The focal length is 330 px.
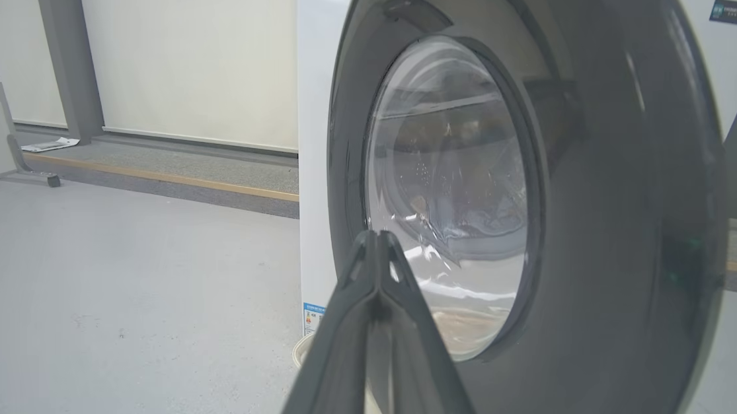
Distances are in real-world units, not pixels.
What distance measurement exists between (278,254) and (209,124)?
0.931m

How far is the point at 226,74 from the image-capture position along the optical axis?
1541mm

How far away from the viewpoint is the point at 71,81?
5.418 ft

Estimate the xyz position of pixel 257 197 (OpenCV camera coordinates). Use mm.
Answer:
(-493, -40, 1477)

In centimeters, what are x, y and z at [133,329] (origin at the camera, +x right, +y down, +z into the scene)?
(-57.6, 30.3, 81.6)

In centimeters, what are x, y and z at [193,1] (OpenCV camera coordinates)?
(-76.3, -90.0, 142.4)

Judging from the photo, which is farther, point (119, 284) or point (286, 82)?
point (286, 82)

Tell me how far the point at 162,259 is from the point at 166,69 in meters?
1.027

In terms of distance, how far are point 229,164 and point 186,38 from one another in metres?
0.601

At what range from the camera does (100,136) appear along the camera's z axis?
1858mm

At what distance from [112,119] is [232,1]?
3.328ft

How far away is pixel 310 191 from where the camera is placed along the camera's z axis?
0.579 metres

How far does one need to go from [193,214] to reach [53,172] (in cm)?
88.2

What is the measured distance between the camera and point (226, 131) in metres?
1.677

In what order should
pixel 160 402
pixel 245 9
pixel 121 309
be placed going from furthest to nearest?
pixel 245 9, pixel 121 309, pixel 160 402

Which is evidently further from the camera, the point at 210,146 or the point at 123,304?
the point at 210,146

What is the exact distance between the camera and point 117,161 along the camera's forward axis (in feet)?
5.324

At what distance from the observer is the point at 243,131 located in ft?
5.434

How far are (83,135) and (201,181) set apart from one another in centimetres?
87.7

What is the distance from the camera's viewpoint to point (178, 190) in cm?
158.8

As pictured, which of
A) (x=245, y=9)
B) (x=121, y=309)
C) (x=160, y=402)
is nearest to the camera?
(x=160, y=402)

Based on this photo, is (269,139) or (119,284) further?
(269,139)

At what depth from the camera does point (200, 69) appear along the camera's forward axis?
1559 millimetres
